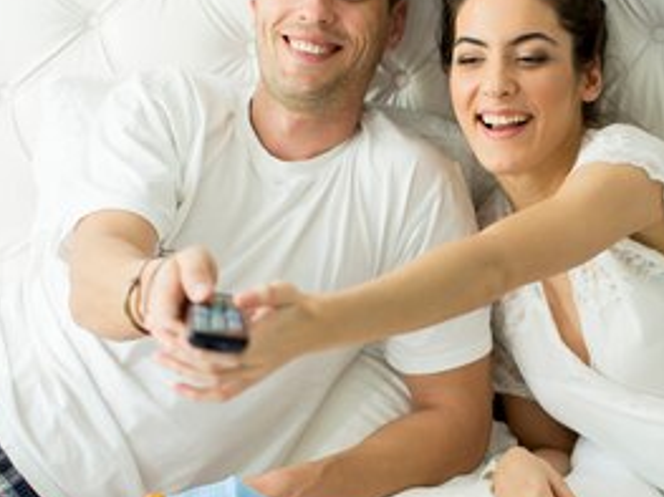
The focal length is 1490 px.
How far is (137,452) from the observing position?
1.95 meters

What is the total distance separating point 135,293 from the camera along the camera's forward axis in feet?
5.44

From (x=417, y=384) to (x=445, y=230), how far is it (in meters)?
0.22

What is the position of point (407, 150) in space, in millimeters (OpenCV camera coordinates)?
(104, -134, 2047)

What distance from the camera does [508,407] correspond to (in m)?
2.17

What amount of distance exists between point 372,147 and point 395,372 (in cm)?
32

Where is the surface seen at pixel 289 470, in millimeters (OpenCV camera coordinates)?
(-54, 281, 1889)

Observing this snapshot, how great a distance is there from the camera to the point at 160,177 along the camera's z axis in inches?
77.8

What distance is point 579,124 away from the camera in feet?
6.67

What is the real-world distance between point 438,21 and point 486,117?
261 mm

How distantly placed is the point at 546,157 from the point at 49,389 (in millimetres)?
721

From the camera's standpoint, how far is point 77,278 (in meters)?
1.85

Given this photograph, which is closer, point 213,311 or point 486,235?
point 213,311

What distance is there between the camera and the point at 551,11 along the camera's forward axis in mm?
1952

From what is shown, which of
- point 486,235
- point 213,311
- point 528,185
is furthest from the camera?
point 528,185

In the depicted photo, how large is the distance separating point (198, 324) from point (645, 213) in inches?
27.0

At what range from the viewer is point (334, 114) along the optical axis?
206cm

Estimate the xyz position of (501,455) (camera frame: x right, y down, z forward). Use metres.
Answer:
(0.23, 0.28, 2.01)

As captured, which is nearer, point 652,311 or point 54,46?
point 652,311

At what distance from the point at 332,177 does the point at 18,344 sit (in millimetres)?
470

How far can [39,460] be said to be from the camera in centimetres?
190

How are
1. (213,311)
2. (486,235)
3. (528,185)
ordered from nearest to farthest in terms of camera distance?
(213,311)
(486,235)
(528,185)

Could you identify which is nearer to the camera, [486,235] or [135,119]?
[486,235]
